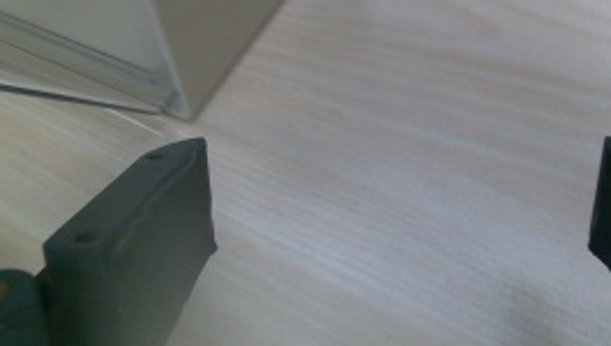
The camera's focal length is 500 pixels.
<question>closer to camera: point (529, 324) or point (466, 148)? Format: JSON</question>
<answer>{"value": "point (529, 324)"}</answer>
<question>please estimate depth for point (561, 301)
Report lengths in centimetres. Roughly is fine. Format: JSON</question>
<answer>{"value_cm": 13}</answer>
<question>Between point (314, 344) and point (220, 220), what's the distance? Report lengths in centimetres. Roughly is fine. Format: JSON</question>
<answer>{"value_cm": 5}</answer>
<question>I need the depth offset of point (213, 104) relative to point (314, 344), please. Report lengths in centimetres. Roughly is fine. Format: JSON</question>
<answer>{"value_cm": 4}</answer>
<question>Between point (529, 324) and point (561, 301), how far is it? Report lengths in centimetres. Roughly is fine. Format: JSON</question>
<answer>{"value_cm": 1}</answer>
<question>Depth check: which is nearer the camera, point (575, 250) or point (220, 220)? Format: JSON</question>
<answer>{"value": "point (575, 250)"}</answer>
